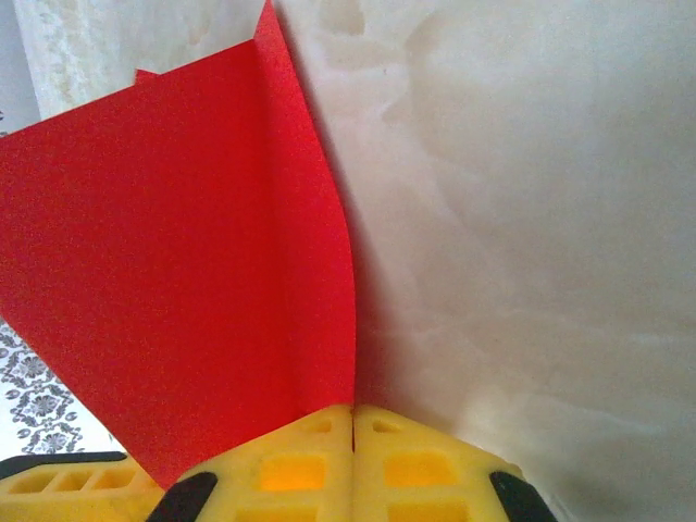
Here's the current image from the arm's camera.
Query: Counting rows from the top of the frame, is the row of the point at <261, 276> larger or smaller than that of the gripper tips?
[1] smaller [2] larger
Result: 1
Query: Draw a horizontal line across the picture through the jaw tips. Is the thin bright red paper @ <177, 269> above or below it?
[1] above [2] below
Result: 1
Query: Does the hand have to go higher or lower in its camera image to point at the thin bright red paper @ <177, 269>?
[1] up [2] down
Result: 1
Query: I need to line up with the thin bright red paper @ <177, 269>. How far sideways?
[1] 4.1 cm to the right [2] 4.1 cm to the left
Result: 2
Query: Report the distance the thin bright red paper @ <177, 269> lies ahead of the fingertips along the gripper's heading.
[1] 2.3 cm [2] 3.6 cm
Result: 1
